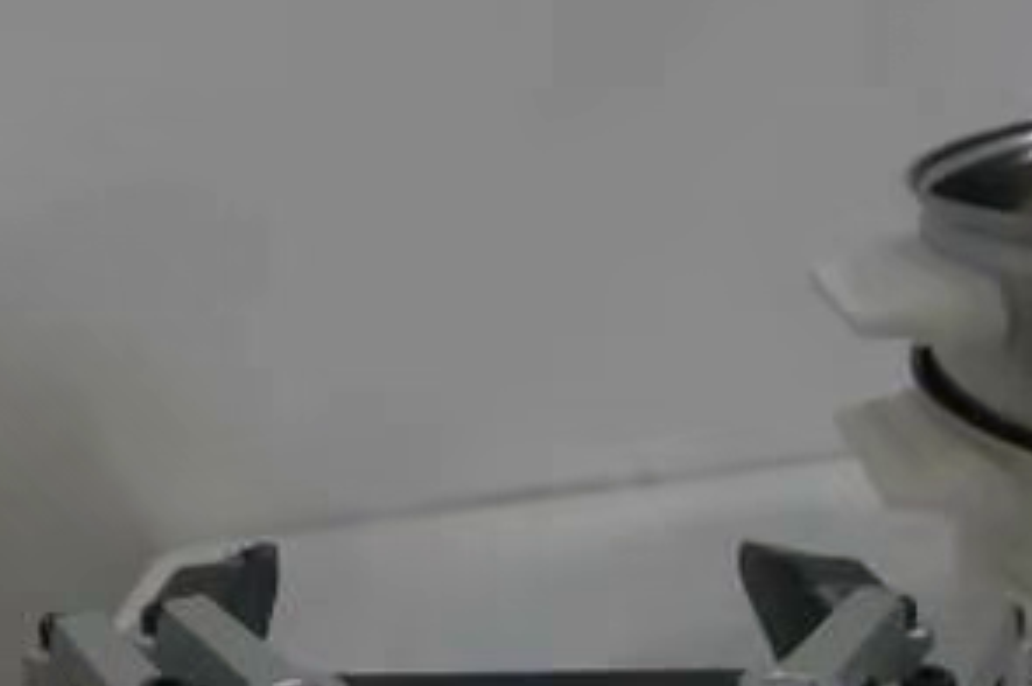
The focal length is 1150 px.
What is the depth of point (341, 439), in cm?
74.3
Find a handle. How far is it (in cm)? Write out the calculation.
Pixel: (904, 295)
Endpoints: (823, 292), (1002, 292)
Size in the image = 1002 - 823 = 179 px
Physical size: about 5.7 cm
Distance from the camera = focal length * physical size / size in the image = 1150 * 5.7 / 179 = 36.6 cm
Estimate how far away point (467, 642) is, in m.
0.581
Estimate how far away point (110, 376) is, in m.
0.742
